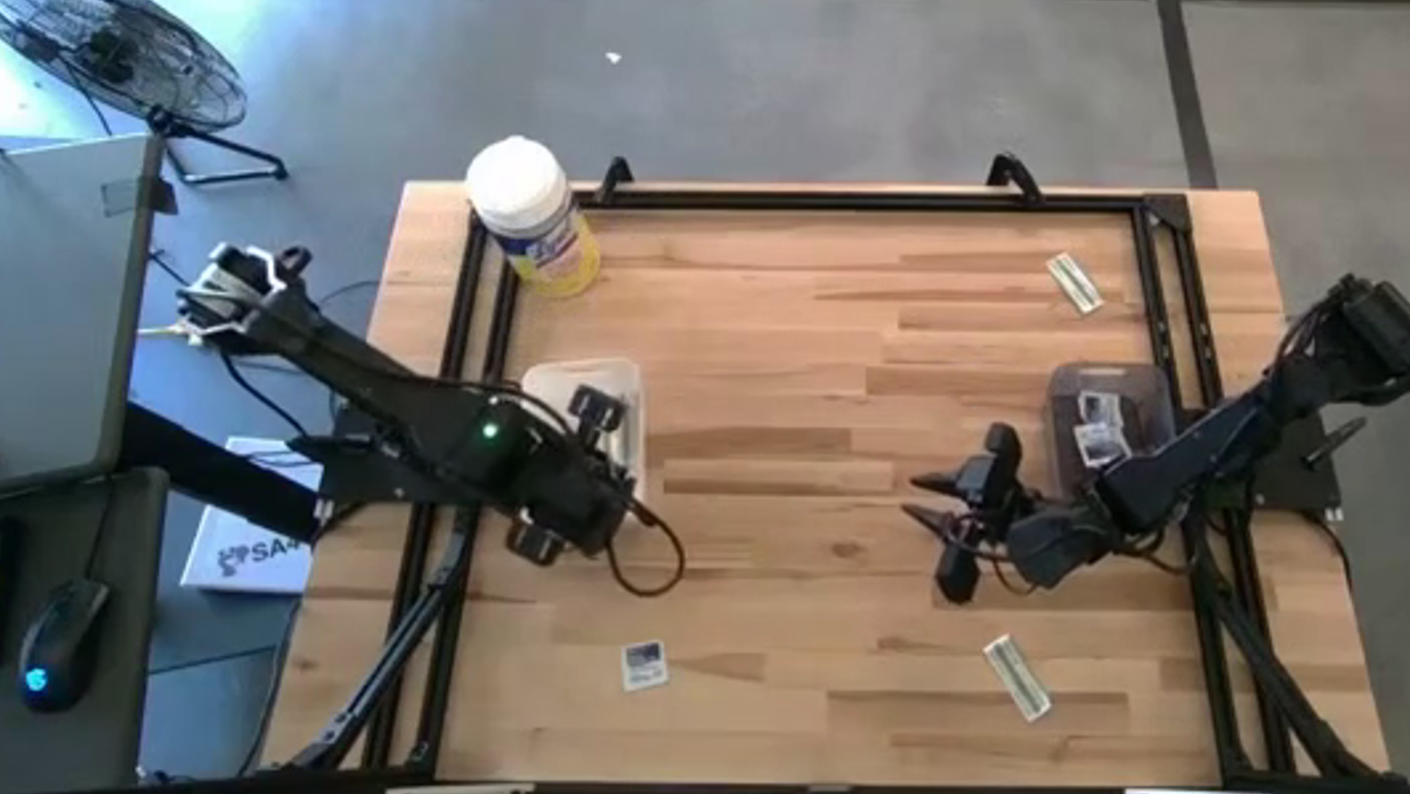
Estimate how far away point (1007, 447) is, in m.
0.89
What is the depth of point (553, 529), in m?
0.72
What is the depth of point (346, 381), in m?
0.66
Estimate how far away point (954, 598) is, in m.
0.84
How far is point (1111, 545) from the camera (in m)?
0.77
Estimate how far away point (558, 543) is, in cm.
83.7
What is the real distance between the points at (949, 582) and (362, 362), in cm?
55.3
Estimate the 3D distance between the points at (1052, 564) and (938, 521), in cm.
15.5
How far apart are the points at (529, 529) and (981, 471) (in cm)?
44.7
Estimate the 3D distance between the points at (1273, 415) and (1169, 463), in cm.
10.0
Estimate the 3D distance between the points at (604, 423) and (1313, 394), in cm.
63.0
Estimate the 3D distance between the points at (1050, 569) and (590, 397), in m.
0.47
